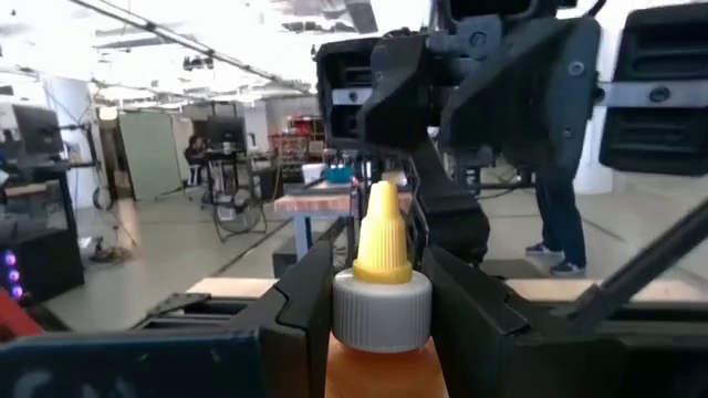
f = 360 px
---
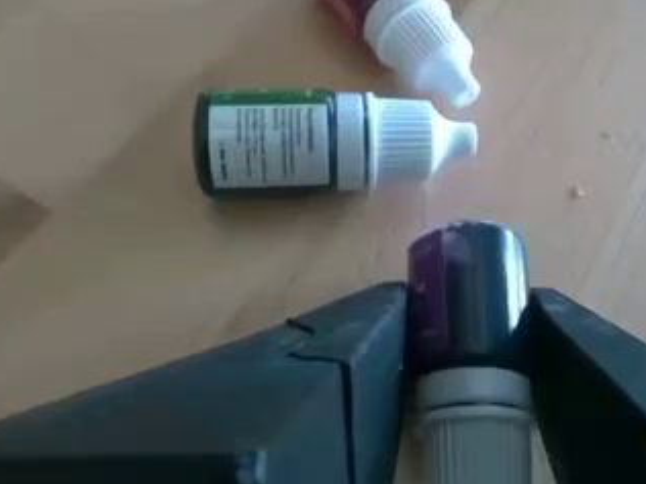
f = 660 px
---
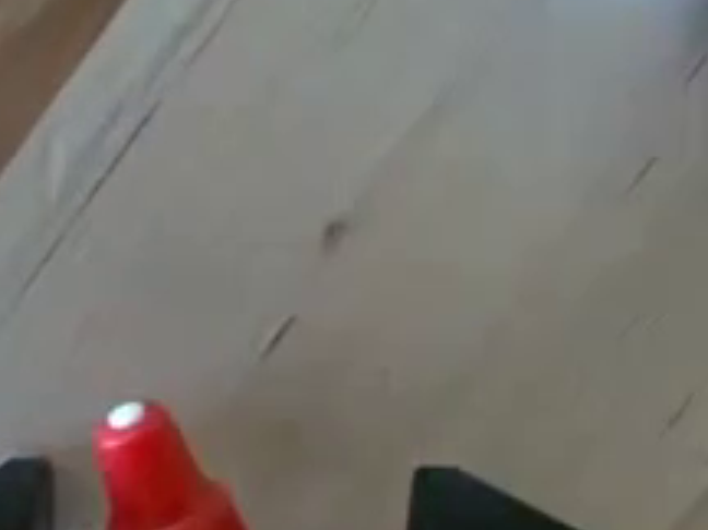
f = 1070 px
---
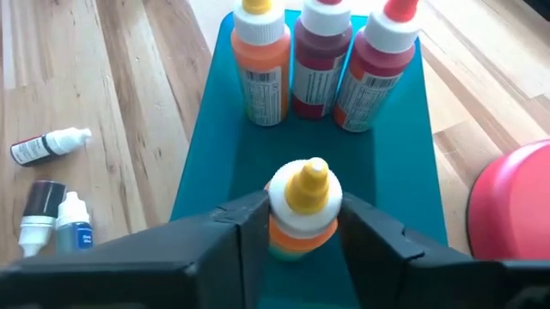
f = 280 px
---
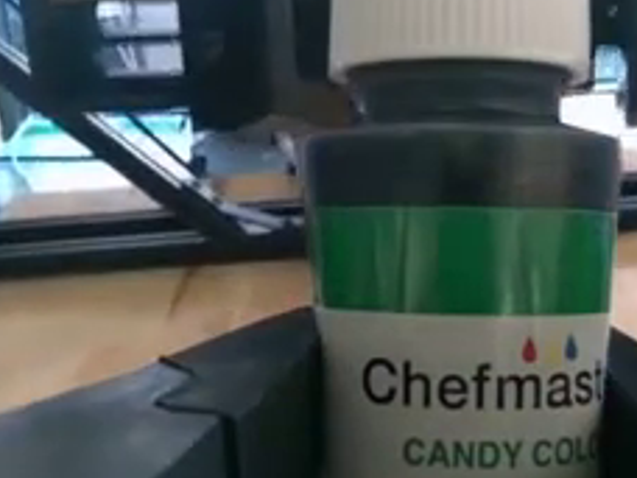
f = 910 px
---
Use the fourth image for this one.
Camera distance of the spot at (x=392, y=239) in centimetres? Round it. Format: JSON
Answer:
{"answer_cm": 7}
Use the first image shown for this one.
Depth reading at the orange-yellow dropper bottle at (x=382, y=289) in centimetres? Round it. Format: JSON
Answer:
{"answer_cm": 8}
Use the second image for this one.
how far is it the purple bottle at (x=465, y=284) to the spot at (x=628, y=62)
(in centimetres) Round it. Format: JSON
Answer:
{"answer_cm": 8}
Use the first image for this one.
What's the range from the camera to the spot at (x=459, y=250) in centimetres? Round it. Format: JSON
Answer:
{"answer_cm": 38}
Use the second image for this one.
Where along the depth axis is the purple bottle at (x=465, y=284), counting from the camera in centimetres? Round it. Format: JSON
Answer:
{"answer_cm": 10}
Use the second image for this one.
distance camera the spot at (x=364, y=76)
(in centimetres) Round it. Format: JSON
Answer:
{"answer_cm": 14}
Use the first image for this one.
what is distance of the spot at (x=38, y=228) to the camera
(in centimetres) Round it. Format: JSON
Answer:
{"answer_cm": 276}
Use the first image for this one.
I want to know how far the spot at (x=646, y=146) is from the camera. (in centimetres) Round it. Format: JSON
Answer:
{"answer_cm": 15}
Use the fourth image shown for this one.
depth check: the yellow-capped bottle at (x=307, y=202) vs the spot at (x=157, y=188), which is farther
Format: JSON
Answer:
{"answer": "spot at (x=157, y=188)"}
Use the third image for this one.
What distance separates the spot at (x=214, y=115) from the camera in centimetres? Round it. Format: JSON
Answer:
{"answer_cm": 10}
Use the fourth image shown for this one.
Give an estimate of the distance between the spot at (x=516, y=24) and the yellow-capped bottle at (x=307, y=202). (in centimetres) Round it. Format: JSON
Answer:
{"answer_cm": 32}
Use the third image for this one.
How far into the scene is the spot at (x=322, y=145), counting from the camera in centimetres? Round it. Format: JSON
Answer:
{"answer_cm": 10}
